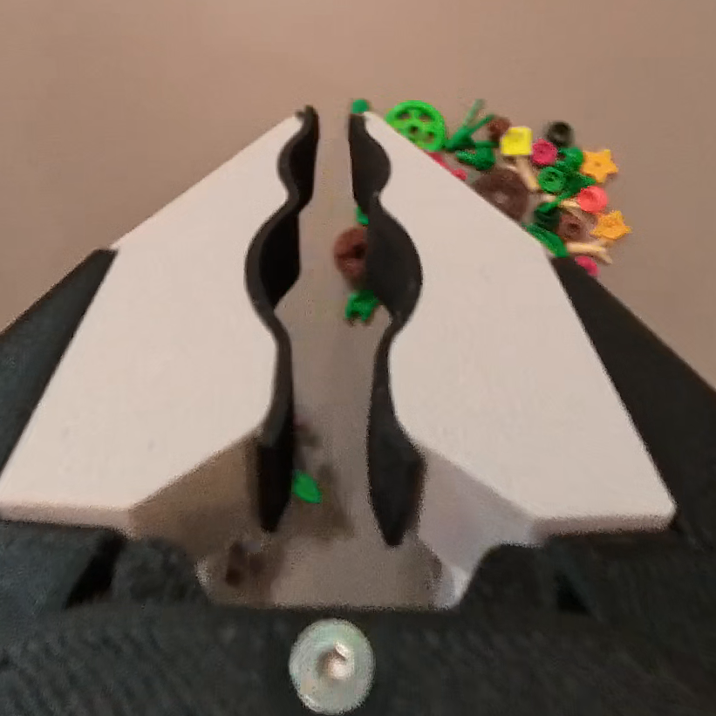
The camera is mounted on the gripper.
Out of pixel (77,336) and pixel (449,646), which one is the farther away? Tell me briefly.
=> I think pixel (77,336).
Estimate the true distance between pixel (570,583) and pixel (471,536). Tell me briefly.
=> Roughly 1.2cm in a straight line.
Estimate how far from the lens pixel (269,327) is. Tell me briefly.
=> It's roughly 8.5cm from the lens.
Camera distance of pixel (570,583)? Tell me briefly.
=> 6.7cm from the camera.
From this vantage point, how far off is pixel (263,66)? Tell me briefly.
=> Somewhere near 20.3cm.
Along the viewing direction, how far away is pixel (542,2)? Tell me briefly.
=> Looks like 19.4cm.
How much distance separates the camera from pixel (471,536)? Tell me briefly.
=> 7.7cm.
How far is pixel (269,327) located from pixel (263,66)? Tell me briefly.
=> Around 14.8cm, point to point.
